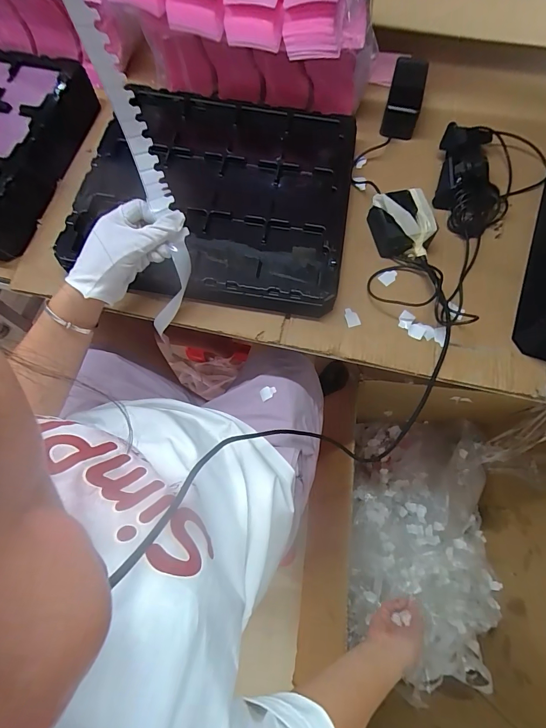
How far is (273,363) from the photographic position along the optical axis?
0.568 m

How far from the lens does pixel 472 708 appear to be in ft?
2.342

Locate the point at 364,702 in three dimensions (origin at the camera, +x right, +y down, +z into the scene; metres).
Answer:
(0.107, 0.396, 0.423)

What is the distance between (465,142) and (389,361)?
36.1cm

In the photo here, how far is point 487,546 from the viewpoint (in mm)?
855

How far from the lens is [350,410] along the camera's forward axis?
76.4cm

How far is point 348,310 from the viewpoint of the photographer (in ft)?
1.582

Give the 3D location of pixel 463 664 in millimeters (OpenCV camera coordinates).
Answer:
(426, 673, 811)

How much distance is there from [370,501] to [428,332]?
524mm

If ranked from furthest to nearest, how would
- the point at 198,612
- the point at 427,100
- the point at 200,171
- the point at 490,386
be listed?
the point at 427,100, the point at 200,171, the point at 490,386, the point at 198,612

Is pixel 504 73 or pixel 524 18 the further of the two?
pixel 524 18

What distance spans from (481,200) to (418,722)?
882 mm

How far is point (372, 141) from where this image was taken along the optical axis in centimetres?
59.1

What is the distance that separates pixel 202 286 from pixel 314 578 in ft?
1.930

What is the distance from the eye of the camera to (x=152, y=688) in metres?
0.183

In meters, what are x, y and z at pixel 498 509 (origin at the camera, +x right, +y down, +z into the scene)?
(0.523, 0.338, 0.842)

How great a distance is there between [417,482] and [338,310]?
0.616 meters

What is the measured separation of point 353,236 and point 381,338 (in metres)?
0.161

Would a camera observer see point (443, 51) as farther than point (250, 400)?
Yes

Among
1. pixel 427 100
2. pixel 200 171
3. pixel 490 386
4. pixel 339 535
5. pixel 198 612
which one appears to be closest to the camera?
pixel 198 612

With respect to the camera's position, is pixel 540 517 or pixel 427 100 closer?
pixel 427 100

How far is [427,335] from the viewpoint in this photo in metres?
0.473

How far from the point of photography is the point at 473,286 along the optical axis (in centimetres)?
49.6
